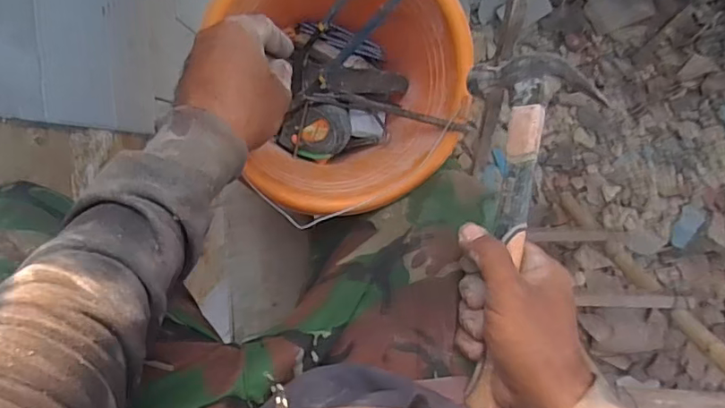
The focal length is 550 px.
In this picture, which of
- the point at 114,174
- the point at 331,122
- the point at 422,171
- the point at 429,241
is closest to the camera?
the point at 114,174

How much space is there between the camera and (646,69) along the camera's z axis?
8.419 feet

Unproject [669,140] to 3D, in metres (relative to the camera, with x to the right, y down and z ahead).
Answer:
(1.312, -0.271, 2.569)

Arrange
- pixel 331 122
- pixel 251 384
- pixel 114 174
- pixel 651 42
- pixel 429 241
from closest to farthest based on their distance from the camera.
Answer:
1. pixel 114 174
2. pixel 251 384
3. pixel 429 241
4. pixel 331 122
5. pixel 651 42

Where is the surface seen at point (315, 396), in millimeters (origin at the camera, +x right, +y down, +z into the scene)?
(-37, 149, 417)

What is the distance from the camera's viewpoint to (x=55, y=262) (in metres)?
0.282

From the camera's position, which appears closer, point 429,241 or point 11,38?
point 429,241

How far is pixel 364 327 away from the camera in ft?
1.528

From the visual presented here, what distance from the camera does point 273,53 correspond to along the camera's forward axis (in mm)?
469

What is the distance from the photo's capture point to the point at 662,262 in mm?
2667

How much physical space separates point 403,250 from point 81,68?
541 mm

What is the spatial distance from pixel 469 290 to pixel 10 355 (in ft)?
1.037

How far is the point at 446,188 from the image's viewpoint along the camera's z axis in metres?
0.516

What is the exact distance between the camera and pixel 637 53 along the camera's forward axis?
2.574m

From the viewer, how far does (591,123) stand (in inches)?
102.57

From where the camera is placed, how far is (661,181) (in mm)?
2571

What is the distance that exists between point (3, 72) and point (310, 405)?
0.476 m

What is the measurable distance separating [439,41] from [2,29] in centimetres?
45.8

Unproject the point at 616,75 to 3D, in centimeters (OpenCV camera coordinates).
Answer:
(110.7, -56.4, 261.4)

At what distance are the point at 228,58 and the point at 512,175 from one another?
23.4cm

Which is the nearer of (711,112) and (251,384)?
(251,384)

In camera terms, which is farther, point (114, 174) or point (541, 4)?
point (541, 4)

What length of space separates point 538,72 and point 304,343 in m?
0.279
